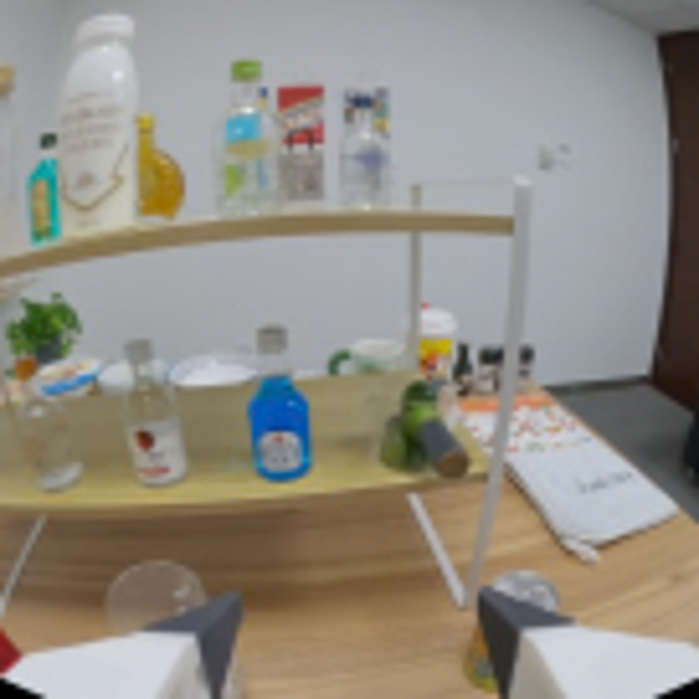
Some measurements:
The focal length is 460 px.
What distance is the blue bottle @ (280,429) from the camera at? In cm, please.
27.4 cm
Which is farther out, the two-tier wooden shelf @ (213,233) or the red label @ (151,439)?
the red label
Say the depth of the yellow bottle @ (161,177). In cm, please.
31.7 cm
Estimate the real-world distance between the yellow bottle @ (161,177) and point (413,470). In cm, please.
29.2 cm
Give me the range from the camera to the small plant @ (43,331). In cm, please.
124.8 cm
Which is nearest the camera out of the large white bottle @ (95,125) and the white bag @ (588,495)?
the large white bottle
